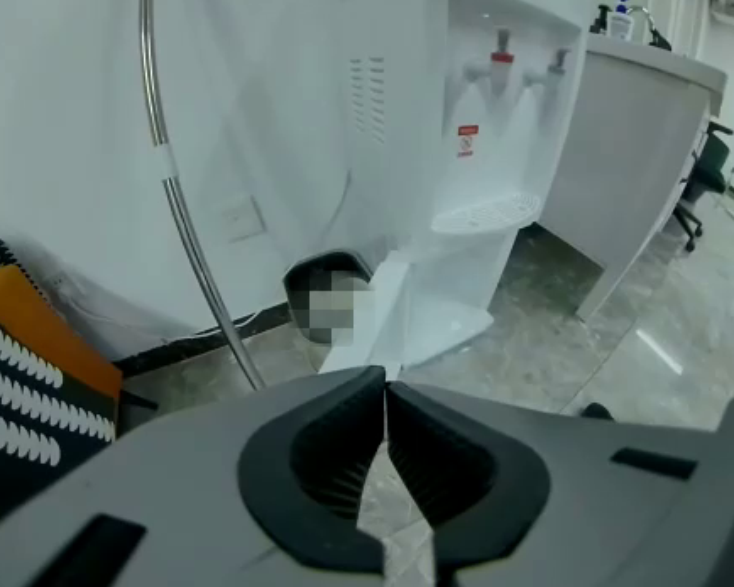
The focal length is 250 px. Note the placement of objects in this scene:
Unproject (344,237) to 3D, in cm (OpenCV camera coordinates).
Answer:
(-6.1, -14.7, 66.4)

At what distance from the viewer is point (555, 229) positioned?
2.375ft

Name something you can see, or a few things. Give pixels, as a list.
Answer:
- white water dispenser [472, 83]
- white desk [635, 159]
- office chair [706, 161]

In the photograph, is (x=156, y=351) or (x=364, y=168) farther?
(x=156, y=351)

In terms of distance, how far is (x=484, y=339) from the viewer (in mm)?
730

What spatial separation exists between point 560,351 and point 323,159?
33.38 inches

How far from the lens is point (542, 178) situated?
14.42 inches

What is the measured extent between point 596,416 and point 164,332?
1.16 meters

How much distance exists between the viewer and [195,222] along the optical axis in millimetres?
477

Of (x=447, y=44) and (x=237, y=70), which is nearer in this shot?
(x=447, y=44)

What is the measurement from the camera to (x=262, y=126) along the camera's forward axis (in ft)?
1.32

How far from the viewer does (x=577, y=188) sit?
1.903 ft

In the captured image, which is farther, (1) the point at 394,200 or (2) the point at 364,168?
(2) the point at 364,168

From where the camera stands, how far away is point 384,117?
28.7 cm

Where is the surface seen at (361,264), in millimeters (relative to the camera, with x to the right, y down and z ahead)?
(-16, -74, 660)

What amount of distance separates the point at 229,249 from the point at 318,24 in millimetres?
500

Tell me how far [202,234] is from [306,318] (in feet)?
0.98

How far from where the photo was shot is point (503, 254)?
549mm
